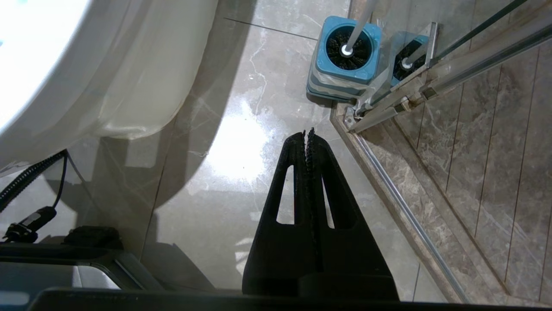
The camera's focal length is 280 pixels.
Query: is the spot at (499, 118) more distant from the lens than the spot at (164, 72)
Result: Yes.
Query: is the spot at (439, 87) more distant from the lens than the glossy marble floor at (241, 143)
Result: No.
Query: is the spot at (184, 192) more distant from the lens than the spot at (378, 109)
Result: Yes.
